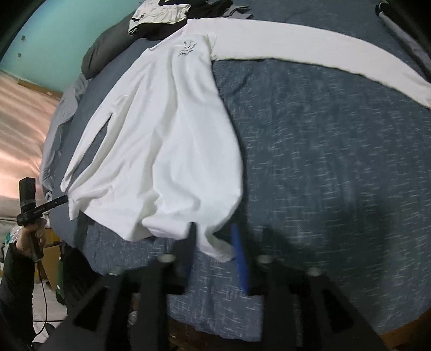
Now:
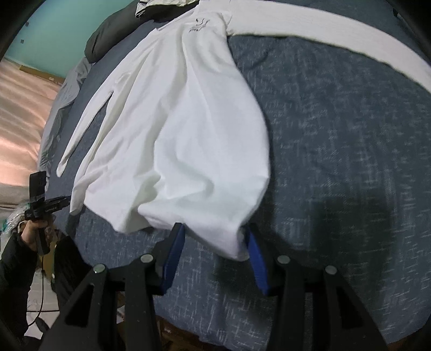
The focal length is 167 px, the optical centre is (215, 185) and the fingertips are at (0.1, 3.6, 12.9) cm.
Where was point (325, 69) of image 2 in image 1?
[296, 91]
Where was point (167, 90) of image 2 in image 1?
[161, 116]
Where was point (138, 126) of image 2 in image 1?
[137, 149]
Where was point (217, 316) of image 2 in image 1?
[207, 305]
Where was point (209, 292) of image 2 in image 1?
[200, 286]
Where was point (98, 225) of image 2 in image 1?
[106, 236]
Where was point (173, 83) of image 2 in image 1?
[166, 109]
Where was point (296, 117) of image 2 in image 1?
[266, 142]
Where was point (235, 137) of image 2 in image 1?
[217, 162]
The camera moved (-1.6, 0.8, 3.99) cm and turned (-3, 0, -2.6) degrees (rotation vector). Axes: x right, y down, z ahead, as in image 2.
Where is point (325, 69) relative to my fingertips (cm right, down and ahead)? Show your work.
In image 1: (296, 91)
Lens distortion: too large to triangulate
Estimated depth ≈ 12.1 cm
Right of the camera ≈ 12.3 cm
Down from the camera ≈ -13.0 cm
Offset = (right, down, depth) − fingertips = (12.3, -13.0, 12.1) − (0.1, 3.6, 12.9) = (12.2, -16.6, -0.8) cm
Is that point where the fingertips would close? no
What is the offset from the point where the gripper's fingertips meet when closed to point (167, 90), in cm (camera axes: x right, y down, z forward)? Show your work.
In image 1: (161, 116)
Lens distortion: too large to triangulate
Estimated depth ≈ 20.7 cm
Right of the camera ≈ -7.0 cm
Down from the camera ≈ -13.9 cm
Offset = (right, down, depth) − fingertips = (-7.0, -13.9, 20.7) − (0.1, 3.6, 12.9) = (-7.1, -17.5, 7.8) cm
Is that point where the fingertips would close? no
